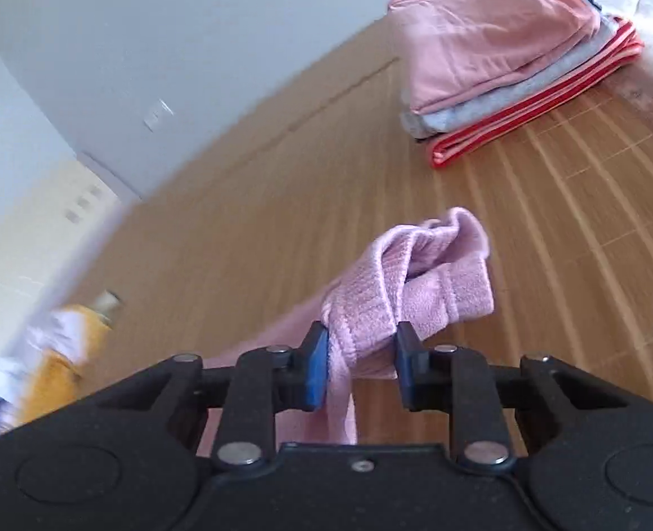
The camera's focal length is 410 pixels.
| range the slatted bamboo mat at column 580, row 213 to the small white switch plate at column 157, row 112 | 2.03 m |
| lens-to-slatted bamboo mat at column 580, row 213 distance | 0.21 m |
| the small white switch plate at column 157, row 112 depth | 1.84 m |
| the surface at column 130, row 92 observed depth | 1.78 m |
